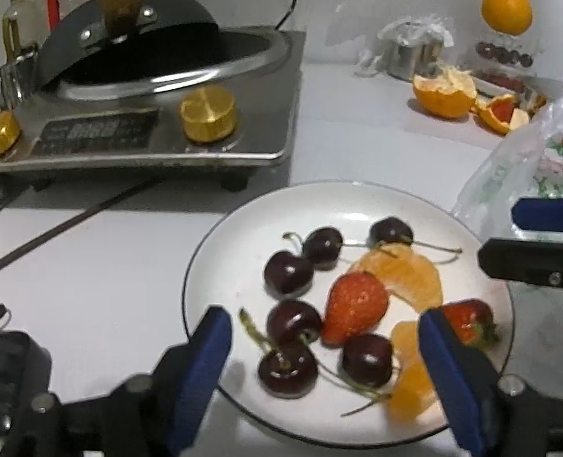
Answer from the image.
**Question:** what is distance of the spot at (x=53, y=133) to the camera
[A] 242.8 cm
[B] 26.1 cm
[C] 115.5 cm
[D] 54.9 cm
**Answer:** B

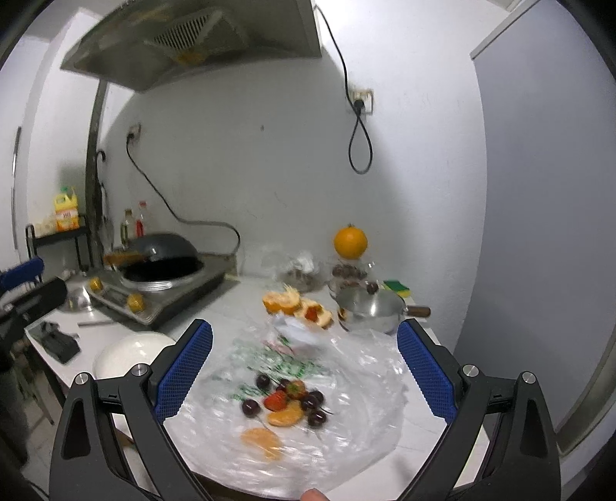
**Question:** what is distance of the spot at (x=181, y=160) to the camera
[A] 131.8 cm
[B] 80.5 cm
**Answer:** B

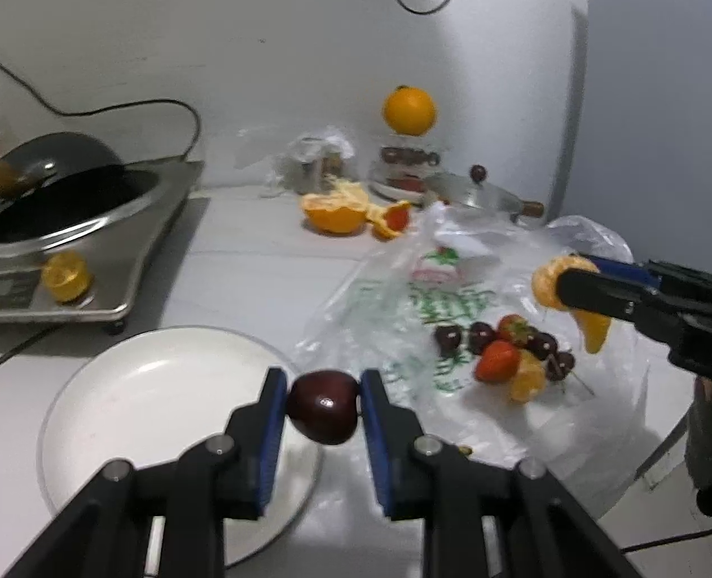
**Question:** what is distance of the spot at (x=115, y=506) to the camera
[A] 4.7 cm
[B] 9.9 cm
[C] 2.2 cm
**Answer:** A

